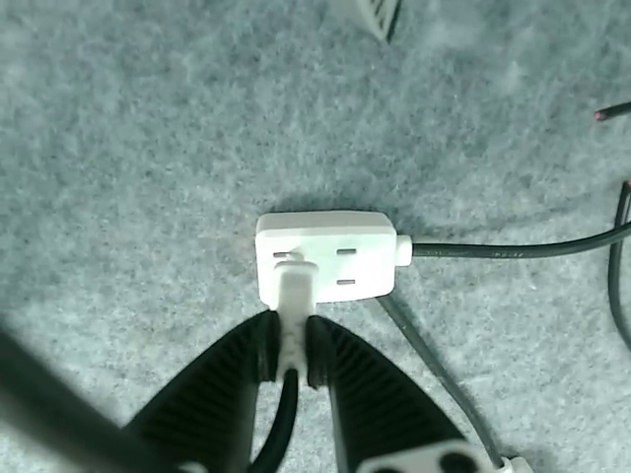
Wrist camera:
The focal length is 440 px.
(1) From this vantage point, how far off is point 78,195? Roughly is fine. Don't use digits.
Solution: fifteen centimetres
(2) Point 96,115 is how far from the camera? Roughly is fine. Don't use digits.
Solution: fourteen centimetres
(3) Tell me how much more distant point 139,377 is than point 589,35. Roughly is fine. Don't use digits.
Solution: three centimetres
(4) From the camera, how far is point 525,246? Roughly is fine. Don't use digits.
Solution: seventeen centimetres
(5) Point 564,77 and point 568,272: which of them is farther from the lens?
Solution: point 568,272
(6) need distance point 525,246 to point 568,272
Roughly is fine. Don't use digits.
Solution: three centimetres
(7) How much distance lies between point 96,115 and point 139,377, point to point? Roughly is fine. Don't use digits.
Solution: ten centimetres
